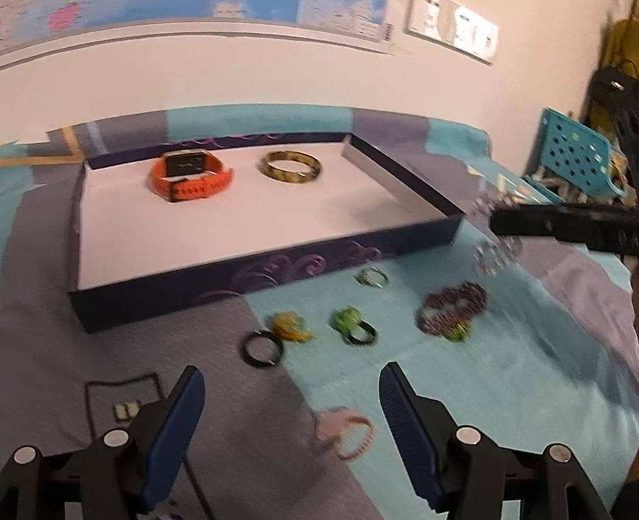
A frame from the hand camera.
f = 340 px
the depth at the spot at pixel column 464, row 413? Approx. 15.9cm.
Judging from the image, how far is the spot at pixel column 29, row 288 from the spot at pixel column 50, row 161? Approx. 20.2cm.
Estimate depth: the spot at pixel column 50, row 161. Approx. 27.4cm.
